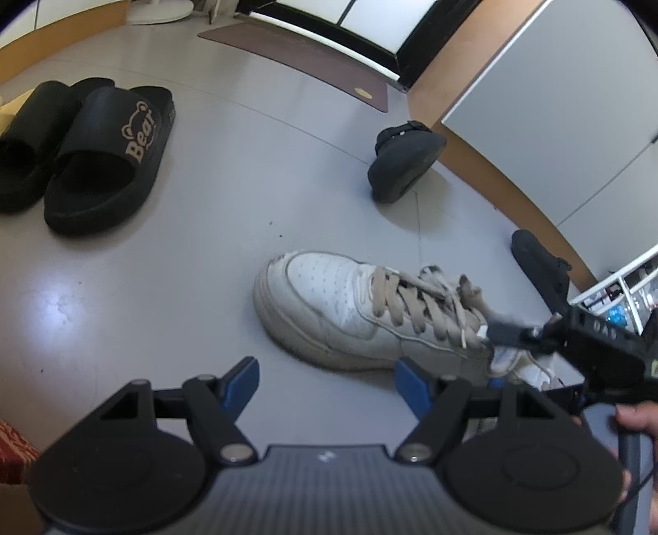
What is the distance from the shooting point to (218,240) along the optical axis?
29.1 centimetres

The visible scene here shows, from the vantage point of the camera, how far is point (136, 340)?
0.686 ft

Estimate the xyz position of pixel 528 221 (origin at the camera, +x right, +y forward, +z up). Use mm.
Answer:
(597, 736, 203)

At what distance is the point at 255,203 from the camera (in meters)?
0.336

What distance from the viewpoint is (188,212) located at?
289mm

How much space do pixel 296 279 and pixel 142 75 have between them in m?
0.505

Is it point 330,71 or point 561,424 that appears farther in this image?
point 330,71

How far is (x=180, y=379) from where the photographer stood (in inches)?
8.38

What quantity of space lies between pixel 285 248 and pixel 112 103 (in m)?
0.250

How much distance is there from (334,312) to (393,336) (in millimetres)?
52

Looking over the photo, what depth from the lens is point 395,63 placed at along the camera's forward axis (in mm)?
868

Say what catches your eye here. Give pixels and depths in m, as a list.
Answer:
- brown doormat (304, 62): 0.675 m
- pale grey floor (173, 264): 0.256 m
- dark shoe (401, 163): 0.377 m
- white sneaker (350, 313): 0.242 m

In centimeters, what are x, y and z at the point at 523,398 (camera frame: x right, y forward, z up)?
(6.0, 7.4, -3.3)

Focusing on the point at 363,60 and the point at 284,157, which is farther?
the point at 363,60

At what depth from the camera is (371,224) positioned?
1.358ft

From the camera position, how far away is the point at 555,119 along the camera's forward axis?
473mm

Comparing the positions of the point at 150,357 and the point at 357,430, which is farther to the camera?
the point at 357,430

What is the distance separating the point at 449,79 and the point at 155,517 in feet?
2.951
